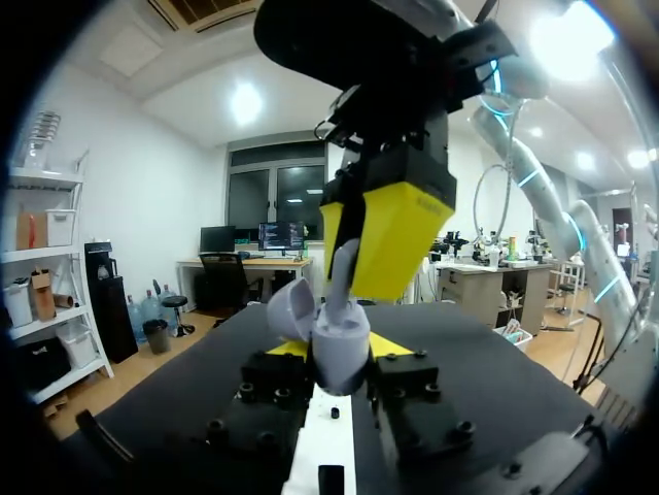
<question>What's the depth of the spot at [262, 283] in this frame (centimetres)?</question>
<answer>207.1 centimetres</answer>
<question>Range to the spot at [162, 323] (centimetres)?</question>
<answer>137.3 centimetres</answer>
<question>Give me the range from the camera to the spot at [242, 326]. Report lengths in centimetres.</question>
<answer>48.8 centimetres</answer>
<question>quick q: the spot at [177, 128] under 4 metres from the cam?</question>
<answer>yes</answer>
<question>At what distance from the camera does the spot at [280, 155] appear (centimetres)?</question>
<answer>295.6 centimetres</answer>
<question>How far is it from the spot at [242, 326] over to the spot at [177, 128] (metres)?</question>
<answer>2.941 metres</answer>
